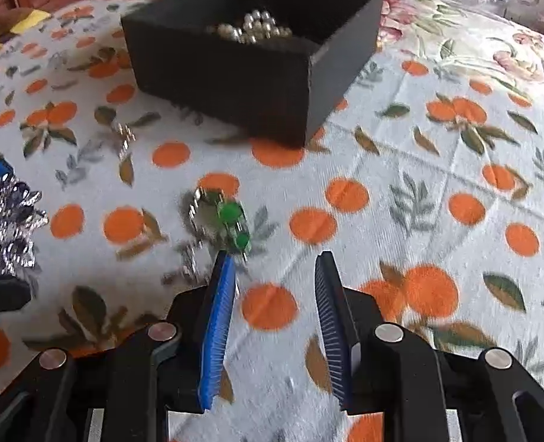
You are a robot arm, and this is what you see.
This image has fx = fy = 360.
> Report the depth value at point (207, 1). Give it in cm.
I'd say 23.3 cm.
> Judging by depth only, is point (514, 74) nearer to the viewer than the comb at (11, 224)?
No.
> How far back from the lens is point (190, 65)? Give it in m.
Depth: 0.181 m.
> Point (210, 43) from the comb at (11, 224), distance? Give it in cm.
Best guess: 12.3 cm.
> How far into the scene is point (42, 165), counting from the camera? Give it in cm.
Around 18.7 cm.
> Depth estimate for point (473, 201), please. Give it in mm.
Its depth is about 168 mm.
